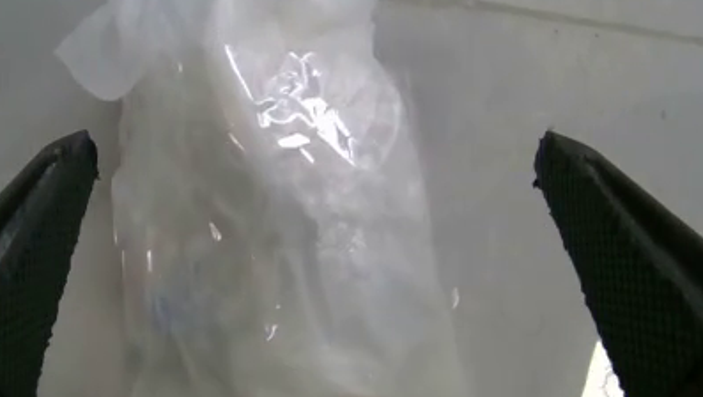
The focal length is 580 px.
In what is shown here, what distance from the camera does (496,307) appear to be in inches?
7.25

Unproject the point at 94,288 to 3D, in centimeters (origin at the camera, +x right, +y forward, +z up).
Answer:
(-8.7, 18.5, -3.0)

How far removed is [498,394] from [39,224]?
14.6 cm

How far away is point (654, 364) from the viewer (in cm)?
11.2

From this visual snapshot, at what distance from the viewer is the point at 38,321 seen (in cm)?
10.9

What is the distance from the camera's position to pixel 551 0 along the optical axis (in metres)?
0.167

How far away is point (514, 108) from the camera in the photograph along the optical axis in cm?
17.3

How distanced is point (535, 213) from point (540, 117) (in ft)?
0.093

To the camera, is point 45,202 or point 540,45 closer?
point 45,202

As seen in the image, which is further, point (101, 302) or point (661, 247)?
point (101, 302)

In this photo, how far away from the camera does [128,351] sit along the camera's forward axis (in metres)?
0.189

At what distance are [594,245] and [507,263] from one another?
51 millimetres

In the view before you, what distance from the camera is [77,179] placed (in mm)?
133

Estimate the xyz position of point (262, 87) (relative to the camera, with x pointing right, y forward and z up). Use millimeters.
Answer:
(-20, 126, 25)

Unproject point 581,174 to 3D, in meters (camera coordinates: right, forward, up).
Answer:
(0.051, 0.137, 0.006)

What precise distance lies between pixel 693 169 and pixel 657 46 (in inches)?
1.44

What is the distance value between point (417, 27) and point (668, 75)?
71 millimetres

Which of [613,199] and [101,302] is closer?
[613,199]

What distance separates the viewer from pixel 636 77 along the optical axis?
0.171 m

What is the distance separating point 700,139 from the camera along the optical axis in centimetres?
17.4

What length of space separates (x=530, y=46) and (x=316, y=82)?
2.81 inches
